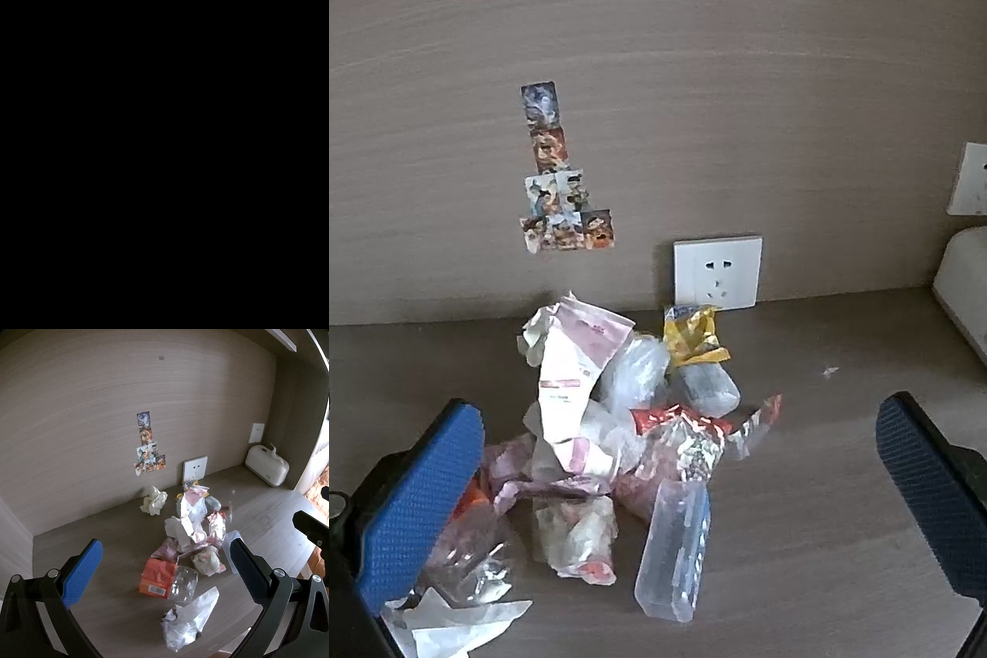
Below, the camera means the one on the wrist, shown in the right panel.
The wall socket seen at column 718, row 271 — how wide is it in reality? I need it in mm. It's about 86 millimeters across.
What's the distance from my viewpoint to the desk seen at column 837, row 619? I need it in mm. Its depth is about 244 millimeters.
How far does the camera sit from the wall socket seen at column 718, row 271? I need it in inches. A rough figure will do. Roughly 19 inches from the viewpoint.
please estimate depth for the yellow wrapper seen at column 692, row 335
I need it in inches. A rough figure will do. It's about 18 inches away.
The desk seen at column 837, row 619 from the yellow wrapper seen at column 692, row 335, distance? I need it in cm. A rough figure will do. The distance is about 28 centimeters.
